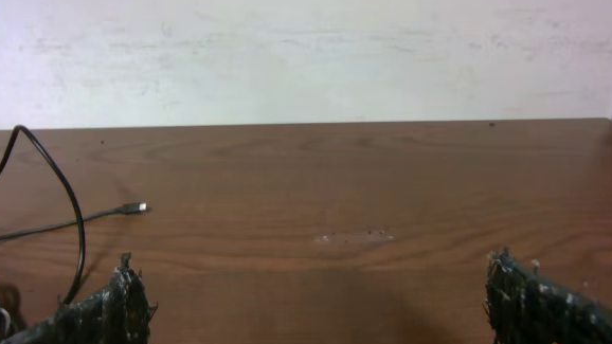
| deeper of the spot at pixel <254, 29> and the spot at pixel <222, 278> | the spot at pixel <254, 29> |
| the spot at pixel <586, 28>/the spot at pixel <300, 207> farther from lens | the spot at pixel <586, 28> |
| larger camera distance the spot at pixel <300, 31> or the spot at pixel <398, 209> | the spot at pixel <300, 31> |
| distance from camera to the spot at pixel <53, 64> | 55.4 cm |
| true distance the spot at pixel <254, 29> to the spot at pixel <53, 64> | 33.3 cm |
